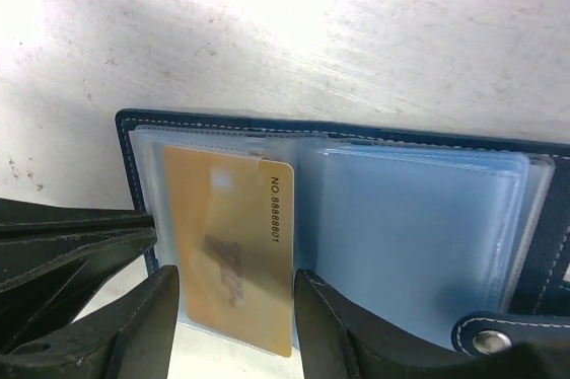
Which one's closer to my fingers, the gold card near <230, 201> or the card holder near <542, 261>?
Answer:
The gold card.
